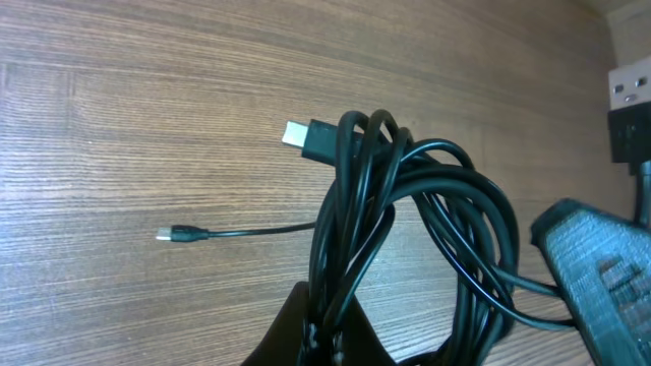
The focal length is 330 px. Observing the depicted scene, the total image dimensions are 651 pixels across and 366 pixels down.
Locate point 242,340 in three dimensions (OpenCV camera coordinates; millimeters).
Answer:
(-67, 125, 261)

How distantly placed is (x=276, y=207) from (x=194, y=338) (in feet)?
0.388

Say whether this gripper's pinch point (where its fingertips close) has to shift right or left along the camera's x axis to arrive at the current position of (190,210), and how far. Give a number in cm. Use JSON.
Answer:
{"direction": "left", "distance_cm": 10.5}

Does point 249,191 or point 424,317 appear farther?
point 424,317

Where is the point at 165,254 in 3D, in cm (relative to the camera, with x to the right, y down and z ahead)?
(-12.0, 5.3, 24.6)

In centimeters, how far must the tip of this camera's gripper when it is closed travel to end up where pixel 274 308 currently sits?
20.0

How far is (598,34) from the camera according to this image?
669 mm

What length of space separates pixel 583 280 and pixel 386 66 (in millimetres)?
329

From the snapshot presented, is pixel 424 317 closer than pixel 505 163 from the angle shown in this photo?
Yes

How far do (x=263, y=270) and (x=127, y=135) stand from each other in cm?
15.0

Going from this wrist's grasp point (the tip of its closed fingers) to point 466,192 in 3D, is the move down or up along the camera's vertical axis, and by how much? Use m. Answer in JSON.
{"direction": "up", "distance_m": 0.031}

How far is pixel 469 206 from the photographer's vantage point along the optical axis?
9.7 cm

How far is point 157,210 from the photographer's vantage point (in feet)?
0.812

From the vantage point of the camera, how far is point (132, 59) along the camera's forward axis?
10.09 inches

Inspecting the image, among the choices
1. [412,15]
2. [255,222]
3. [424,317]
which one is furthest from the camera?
[412,15]

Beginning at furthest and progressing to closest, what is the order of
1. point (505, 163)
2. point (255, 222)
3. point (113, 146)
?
point (505, 163)
point (255, 222)
point (113, 146)

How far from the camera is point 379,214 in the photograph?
85 mm

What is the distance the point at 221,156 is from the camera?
10.88 inches

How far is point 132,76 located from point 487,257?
0.899 feet

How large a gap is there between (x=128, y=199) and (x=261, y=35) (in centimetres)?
18.9

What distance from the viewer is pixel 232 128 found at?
28.5 cm

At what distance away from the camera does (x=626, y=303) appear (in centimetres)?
9.2

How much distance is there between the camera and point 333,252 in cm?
8.4

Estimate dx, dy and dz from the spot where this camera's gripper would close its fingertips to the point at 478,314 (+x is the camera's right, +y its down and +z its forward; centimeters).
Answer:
(4.6, 0.5, 0.3)

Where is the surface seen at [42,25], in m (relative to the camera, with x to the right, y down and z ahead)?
(-0.202, -0.112, 0.232)

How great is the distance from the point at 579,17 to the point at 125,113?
80.6 centimetres

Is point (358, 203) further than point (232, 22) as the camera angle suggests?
No
